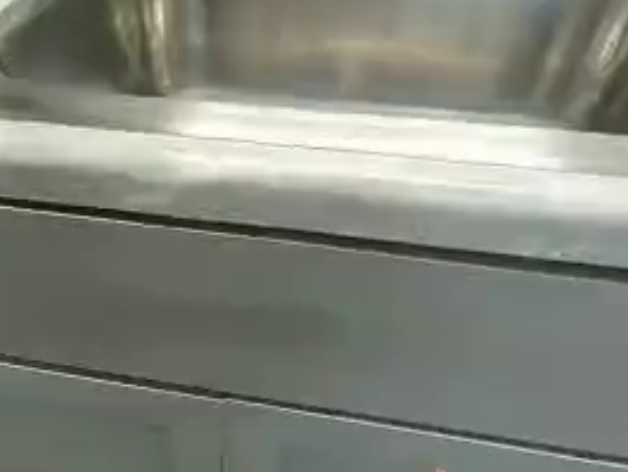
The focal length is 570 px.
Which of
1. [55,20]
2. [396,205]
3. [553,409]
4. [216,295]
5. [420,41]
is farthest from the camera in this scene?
[420,41]

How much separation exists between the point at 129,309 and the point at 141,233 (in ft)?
0.236

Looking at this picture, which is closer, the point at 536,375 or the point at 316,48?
the point at 536,375

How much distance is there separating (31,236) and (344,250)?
0.626 feet

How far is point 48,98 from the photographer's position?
345 mm

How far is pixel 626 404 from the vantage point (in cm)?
39.0

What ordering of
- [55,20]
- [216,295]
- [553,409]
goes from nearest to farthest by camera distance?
[216,295]
[553,409]
[55,20]

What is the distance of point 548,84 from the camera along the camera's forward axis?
71.6 centimetres

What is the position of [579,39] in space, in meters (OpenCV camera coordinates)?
(0.258, -0.189, 0.690)

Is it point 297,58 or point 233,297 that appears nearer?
point 233,297

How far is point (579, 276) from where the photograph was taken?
330 millimetres

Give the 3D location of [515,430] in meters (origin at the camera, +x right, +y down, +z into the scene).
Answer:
(0.143, 0.140, 0.420)

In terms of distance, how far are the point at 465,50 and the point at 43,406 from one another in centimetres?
58.3

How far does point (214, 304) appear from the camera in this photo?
0.365 meters

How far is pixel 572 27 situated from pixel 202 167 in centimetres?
51.8

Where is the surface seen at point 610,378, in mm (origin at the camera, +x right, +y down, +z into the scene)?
(178, 89, 376)

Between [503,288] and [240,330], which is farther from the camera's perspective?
[240,330]

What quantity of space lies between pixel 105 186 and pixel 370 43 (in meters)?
0.469

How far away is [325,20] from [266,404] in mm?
453

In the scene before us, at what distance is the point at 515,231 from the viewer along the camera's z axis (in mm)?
315

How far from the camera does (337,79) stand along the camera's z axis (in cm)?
73.3

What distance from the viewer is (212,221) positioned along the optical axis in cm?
32.1

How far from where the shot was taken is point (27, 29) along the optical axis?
0.435 meters
